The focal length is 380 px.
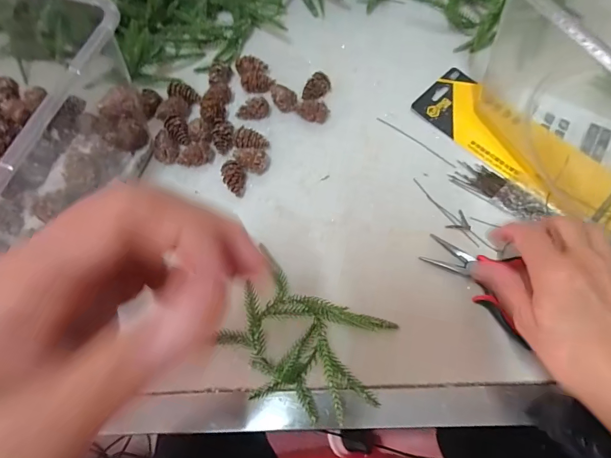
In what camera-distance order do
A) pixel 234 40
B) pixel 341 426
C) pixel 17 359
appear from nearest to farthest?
pixel 17 359, pixel 341 426, pixel 234 40

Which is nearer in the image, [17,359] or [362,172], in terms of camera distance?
[17,359]

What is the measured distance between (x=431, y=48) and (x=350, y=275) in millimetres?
290

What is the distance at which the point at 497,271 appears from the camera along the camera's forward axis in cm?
31.1

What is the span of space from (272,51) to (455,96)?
215 mm

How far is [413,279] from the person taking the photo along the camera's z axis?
337 millimetres

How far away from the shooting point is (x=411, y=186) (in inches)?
14.79

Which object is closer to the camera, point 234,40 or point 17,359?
point 17,359

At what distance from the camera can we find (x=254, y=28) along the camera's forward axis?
460 mm

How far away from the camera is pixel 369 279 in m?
0.340

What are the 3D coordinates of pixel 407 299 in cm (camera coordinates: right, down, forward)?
(8.9, 6.1, 33.1)

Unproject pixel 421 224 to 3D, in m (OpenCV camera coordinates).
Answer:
(0.108, -0.005, 0.357)

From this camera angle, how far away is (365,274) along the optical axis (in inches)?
13.45

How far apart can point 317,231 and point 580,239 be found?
0.673 ft

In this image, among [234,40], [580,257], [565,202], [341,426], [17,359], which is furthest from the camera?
[234,40]

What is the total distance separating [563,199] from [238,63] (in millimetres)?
358

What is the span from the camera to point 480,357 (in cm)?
30.8

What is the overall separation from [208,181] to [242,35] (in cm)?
19.3

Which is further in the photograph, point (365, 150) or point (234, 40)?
point (234, 40)

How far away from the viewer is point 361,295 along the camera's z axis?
0.334m

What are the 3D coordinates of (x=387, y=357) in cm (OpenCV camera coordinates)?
(6.7, 10.6, 31.4)

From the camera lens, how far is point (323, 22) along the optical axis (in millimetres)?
469

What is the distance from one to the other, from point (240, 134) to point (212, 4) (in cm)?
20.4
